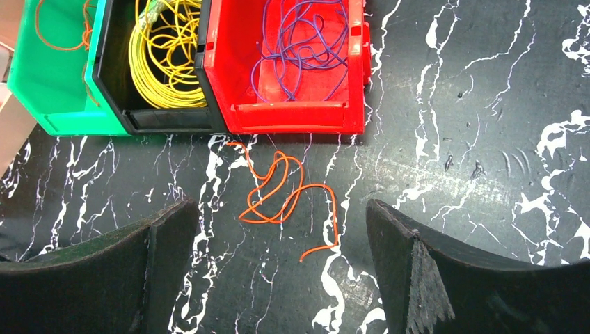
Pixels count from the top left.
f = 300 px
deeper object, the spot at x=115, y=128 vs the spot at x=357, y=147: The spot at x=115, y=128.
distance from camera to the spot at x=520, y=73: 23.6 centimetres.
the spot at x=276, y=20 vs the spot at x=366, y=260 farther: The spot at x=276, y=20.
range to the spot at x=362, y=181: 26.1 centimetres.
the spot at x=155, y=261 z distance from camera: 10.3 centimetres.
